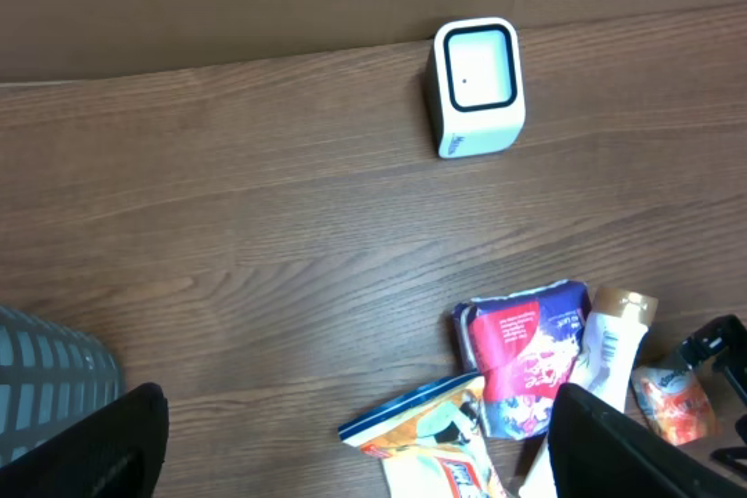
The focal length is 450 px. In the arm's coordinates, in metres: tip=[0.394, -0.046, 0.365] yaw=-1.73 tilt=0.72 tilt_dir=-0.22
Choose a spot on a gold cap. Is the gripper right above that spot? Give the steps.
Gold cap: pixel (627, 305)
Spot straight below the gripper: (328, 380)
Offset right in the image ≈ 0.257 m
Offset up in the image ≈ 0.068 m
Image right, in the arm's axes = (cos(yaw), sin(yaw)) = (cos(-1.73), sin(-1.73)) = (-0.159, -0.987)
Image up, in the arm's axes = (-sin(yaw), cos(yaw)) = (0.987, -0.159)
Move = offset right × image right + offset up × image up = 0.257 × (-0.159, -0.987) + 0.068 × (0.987, -0.159) = (0.026, -0.264) m
New position = tip + move = (0.394, -0.046) + (0.026, -0.264) = (0.420, -0.310) m
Distance to move = √(0.026² + (-0.264)²) = 0.265 m
Lined up (within 0.02 m)? 0.265 ≥ 0.02, so no
